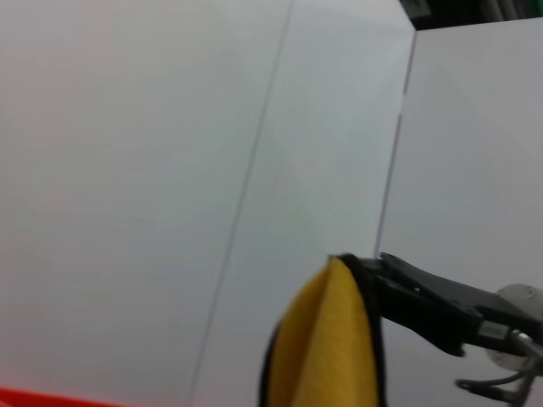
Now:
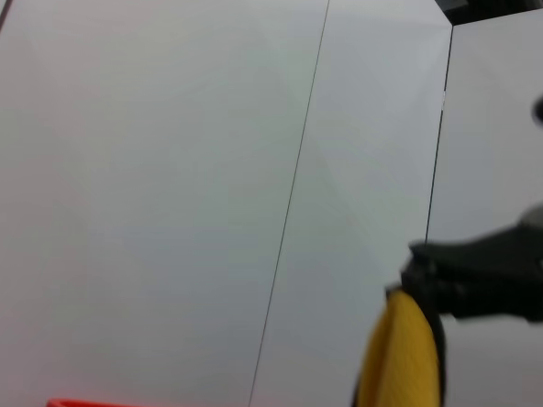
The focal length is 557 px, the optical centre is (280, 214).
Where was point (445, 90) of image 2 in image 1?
[404, 93]
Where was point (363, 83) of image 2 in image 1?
[326, 80]
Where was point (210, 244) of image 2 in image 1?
[158, 233]
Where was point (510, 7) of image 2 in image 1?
[471, 20]
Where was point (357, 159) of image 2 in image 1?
[315, 156]
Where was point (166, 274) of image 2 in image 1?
[108, 262]
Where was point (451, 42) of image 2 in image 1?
[414, 47]
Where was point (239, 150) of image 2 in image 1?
[195, 137]
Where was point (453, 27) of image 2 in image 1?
[417, 31]
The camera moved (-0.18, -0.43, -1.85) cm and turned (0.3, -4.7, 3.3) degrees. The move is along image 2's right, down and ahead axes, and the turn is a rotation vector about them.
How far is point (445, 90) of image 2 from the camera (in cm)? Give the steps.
Same point in image 1: (404, 93)
Lens distortion: small
Without the rotation = (404, 93) rotated by (-0.3, 4.7, -3.3) degrees = (445, 85)
Shift in y = 85 − 90 = -5 px, too small to triangulate
Estimated depth ≈ 112.6 cm
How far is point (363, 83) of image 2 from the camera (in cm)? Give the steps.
Same point in image 1: (326, 80)
Lens distortion: small
Without the rotation = (326, 80) rotated by (-0.3, 4.7, -3.3) degrees = (364, 78)
Shift in y = 78 − 83 = -5 px, too small to triangulate
Estimated depth ≈ 88.5 cm
